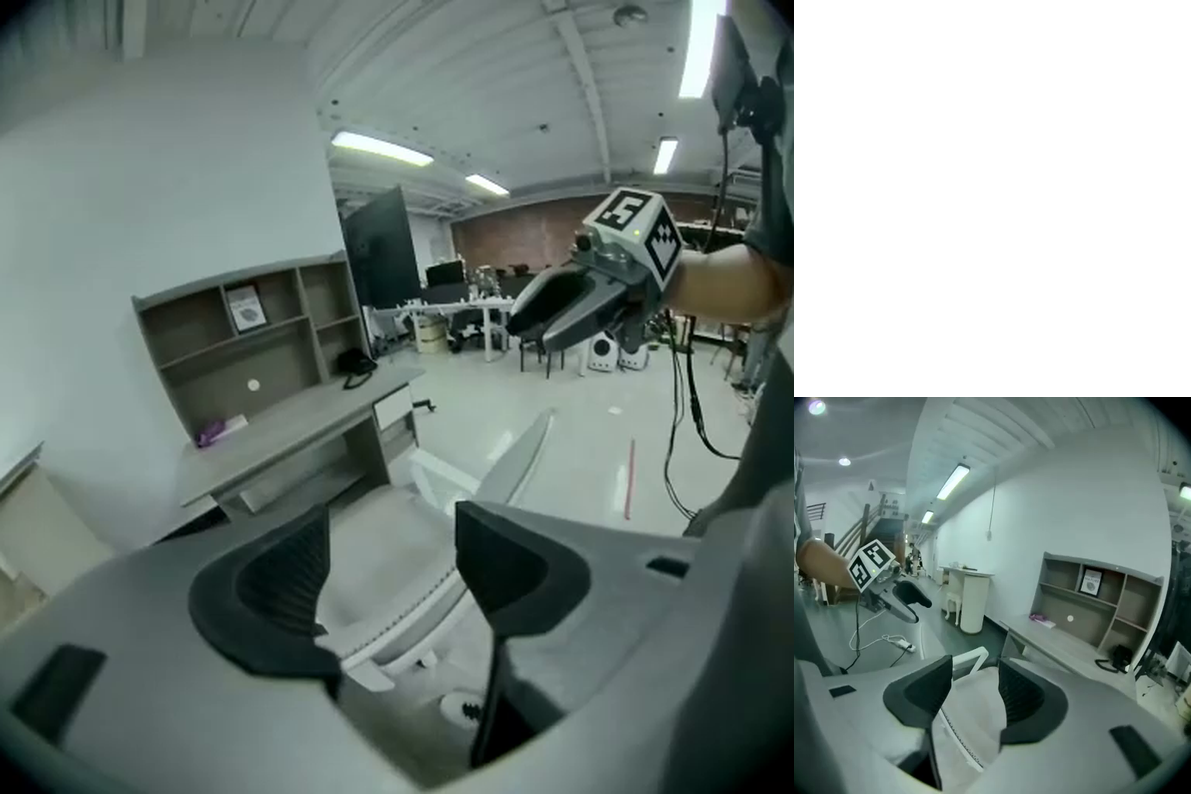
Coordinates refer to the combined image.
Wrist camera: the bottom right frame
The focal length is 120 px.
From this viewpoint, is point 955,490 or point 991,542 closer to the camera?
point 991,542

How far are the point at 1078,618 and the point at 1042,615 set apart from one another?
1.116 feet

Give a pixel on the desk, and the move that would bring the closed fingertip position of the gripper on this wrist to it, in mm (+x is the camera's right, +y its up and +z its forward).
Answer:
(1069, 645), offset (558, -285, 600)

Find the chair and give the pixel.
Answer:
[969, 718]

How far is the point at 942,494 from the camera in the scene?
1.834m

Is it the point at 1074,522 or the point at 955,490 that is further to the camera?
the point at 955,490

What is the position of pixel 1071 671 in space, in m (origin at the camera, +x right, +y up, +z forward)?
(0.443, -0.409, 0.520)

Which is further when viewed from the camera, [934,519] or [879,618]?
[934,519]

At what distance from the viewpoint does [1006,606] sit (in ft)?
4.961

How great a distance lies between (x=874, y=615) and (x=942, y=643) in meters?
1.151

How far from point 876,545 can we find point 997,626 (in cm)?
162.0

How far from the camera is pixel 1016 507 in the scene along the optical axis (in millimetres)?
1276

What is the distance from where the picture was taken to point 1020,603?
53.11 inches

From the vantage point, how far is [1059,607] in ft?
3.294

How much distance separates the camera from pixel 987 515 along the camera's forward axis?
1.718 m

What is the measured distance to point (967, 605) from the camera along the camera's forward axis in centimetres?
134.7

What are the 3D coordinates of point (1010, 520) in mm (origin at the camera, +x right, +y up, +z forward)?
(257, 977, 1375)

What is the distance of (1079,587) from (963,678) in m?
1.051

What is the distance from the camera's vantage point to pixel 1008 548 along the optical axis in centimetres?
144.9
